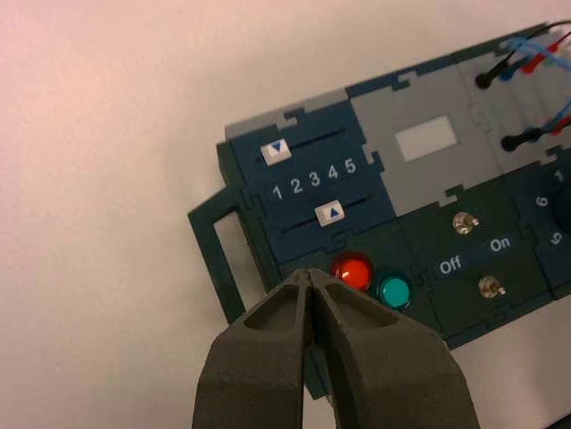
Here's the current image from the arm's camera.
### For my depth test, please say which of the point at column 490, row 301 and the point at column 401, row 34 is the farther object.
The point at column 401, row 34

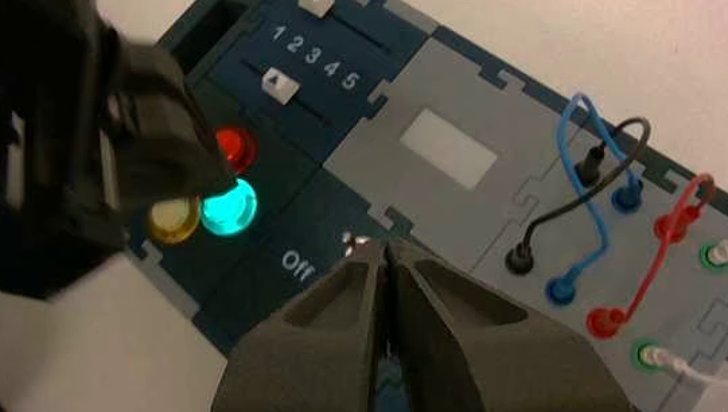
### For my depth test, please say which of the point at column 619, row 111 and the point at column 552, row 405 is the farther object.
The point at column 619, row 111

